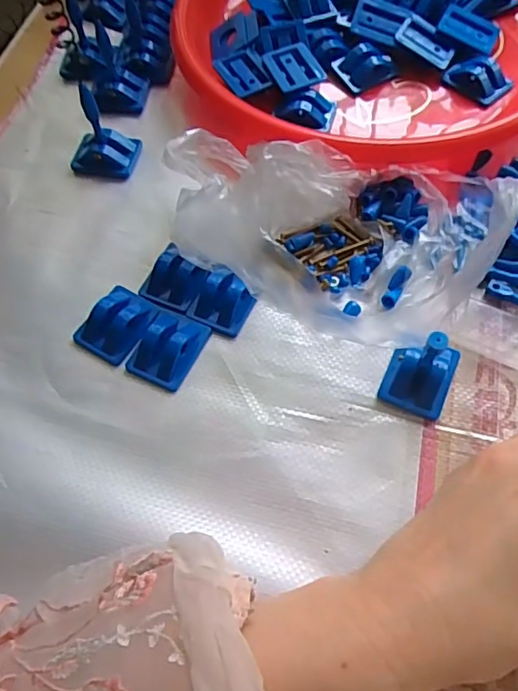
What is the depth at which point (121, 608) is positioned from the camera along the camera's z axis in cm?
18.2

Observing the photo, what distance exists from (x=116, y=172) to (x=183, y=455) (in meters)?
0.218

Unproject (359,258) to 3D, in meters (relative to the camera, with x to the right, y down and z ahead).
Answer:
(0.062, -0.054, 0.335)

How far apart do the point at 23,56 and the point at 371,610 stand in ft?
1.597

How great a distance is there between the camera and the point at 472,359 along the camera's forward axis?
0.303 m

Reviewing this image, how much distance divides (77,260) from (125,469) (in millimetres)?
145

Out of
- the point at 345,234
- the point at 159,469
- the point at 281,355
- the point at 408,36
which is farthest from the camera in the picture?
the point at 408,36

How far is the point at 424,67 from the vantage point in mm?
415

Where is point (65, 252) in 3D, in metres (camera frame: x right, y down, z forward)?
(-0.126, -0.061, 0.351)

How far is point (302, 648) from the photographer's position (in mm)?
189

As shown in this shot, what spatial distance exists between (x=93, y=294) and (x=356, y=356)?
16.5 cm

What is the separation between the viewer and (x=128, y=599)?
0.606 ft

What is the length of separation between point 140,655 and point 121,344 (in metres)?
0.176

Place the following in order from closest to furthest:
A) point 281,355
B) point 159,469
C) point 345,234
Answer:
point 159,469
point 281,355
point 345,234

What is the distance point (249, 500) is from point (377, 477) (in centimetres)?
6.6

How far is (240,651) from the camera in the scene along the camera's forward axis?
0.565 ft

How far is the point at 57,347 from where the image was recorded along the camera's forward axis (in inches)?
12.58

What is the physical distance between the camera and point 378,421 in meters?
0.290

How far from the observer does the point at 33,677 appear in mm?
172

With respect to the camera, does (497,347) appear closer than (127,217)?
Yes

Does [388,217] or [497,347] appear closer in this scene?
[497,347]

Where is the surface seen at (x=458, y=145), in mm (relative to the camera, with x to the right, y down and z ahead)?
(133, -133, 360)
